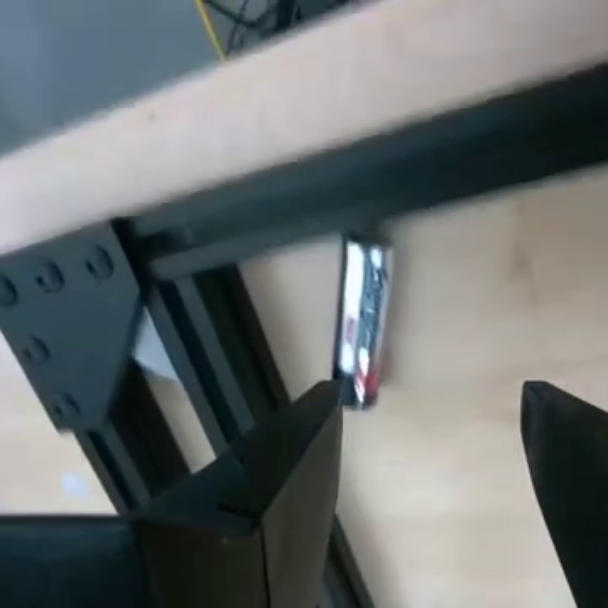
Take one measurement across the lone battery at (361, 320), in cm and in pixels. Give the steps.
Physical size: about 1.2 cm
Opposite edges: (338, 319), (385, 323)
Size in pixels = sqrt((385 - 338)^2 + (323 - 319)^2) = 47 px
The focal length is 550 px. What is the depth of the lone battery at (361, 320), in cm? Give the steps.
Distance from the camera = focal length * physical size / size in pixels = 550 * 1.2 / 47 = 14.0 cm
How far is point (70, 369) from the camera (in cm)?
15.6
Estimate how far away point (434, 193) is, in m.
0.12
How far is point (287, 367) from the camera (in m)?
0.17
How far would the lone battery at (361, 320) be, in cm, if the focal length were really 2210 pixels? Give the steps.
Distance from the camera = focal length * physical size / size in pixels = 2210 * 1.2 / 47 = 56.4 cm
